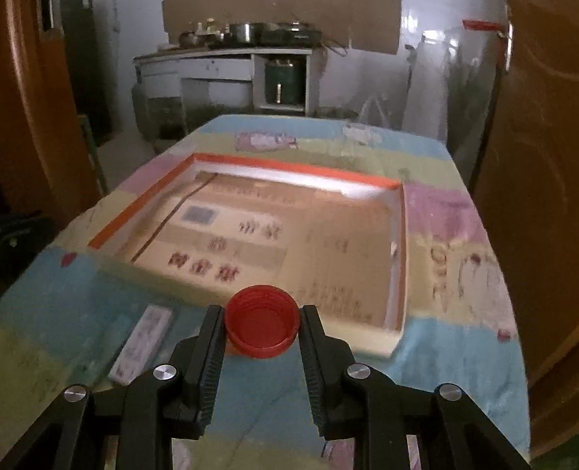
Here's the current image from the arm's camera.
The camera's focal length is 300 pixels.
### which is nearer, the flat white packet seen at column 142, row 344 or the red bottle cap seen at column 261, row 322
I'd say the red bottle cap.

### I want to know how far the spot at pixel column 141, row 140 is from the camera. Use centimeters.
It's about 231.1 centimeters away.

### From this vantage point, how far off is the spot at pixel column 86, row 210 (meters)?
About 0.359 meters from the camera.

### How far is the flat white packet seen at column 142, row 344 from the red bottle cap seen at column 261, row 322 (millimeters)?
My estimate is 147 millimeters.

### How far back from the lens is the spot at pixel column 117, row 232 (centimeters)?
Maybe 30.0 centimeters.

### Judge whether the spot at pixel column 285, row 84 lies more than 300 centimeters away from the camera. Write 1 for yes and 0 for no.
0

